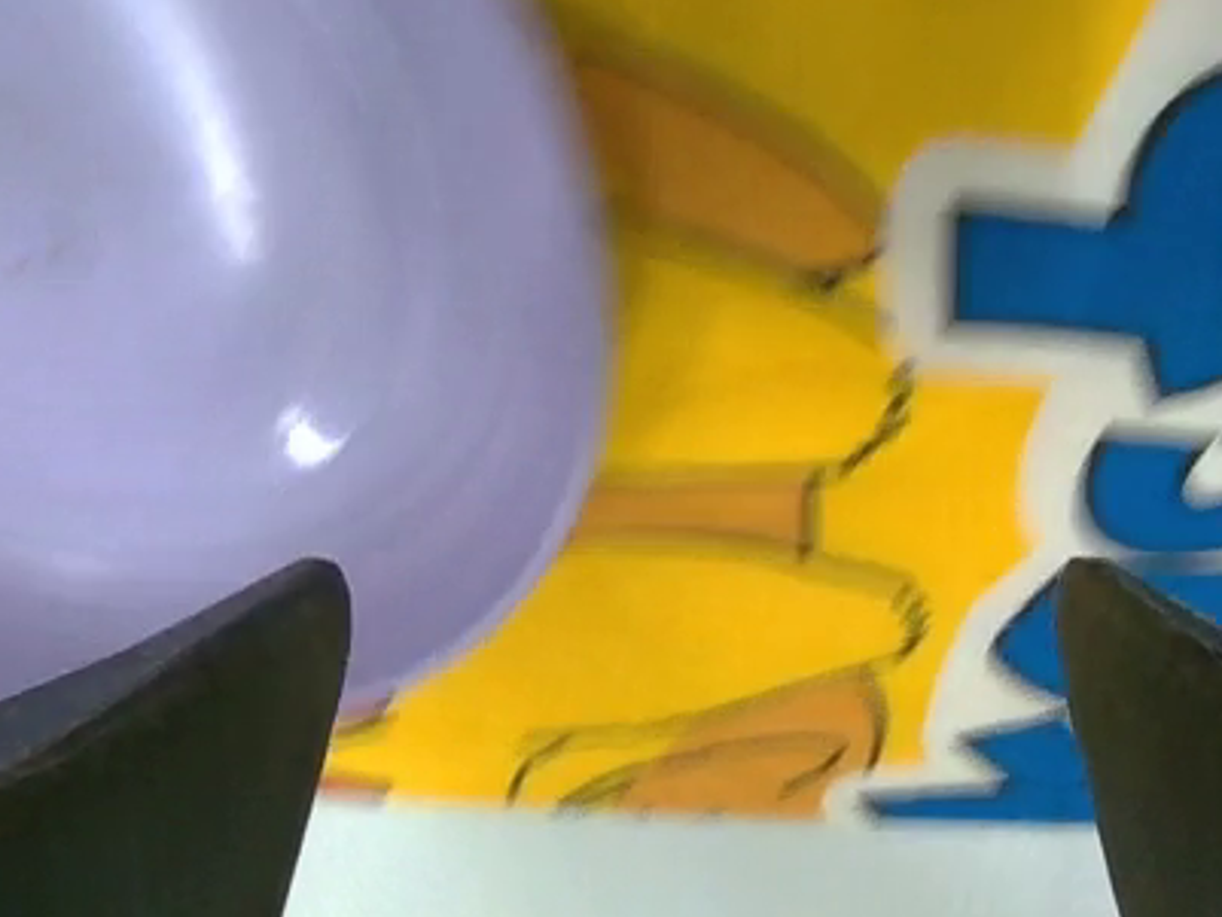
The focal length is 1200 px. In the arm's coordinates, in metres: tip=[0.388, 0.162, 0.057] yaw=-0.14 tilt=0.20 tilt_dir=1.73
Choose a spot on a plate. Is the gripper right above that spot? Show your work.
Plate: at (175, 214)
Going straight down, the gripper lands at: (719, 364)
Offset right in the image ≈ -0.079 m
Offset up in the image ≈ 0.023 m
Image right, in the arm's axes = (cos(yaw), sin(yaw)) = (cos(-0.14), sin(-0.14)) = (0.990, -0.140)
Image up, in the arm's axes = (-sin(yaw), cos(yaw)) = (0.140, 0.990)
Move = offset right * image right + offset up * image up = -0.079 * (0.990, -0.140) + 0.023 * (0.140, 0.990) = (-0.075, 0.034) m
Target = tip + move = (0.388, 0.162) + (-0.075, 0.034) = (0.313, 0.196) m
Distance to move = sqrt((-0.075)^2 + 0.034^2) = 0.082 m
Lined up (within 0.02 m)? 0.082 >= 0.02, so no
